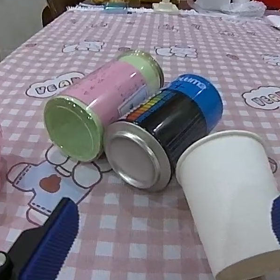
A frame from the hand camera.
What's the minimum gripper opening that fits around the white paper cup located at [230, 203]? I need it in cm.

around 5.9 cm

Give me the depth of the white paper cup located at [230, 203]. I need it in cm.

around 16.7 cm

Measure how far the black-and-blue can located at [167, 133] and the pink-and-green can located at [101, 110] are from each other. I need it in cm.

around 6.3 cm

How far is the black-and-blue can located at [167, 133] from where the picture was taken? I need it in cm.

around 21.4 cm

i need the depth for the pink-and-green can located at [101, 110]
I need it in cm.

around 23.7 cm

